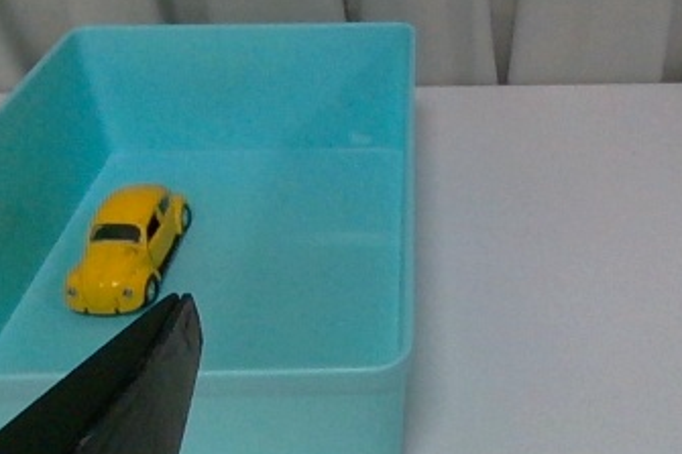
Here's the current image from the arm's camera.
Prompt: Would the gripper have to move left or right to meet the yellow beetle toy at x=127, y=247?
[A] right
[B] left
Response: B

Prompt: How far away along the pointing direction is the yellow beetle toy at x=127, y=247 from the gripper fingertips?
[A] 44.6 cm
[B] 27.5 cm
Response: B

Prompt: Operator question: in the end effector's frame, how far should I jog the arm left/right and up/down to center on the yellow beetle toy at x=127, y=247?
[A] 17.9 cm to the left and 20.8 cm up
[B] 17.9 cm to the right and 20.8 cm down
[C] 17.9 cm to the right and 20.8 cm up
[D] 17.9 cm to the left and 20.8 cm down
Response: D

